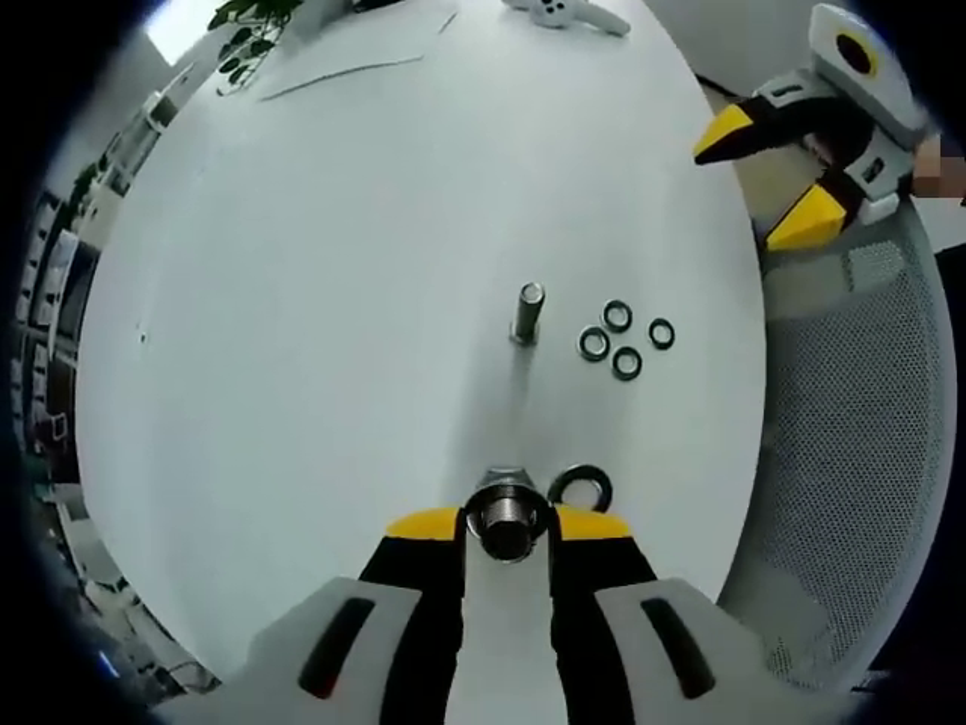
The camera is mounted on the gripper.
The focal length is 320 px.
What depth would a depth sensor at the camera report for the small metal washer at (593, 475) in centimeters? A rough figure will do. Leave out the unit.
16

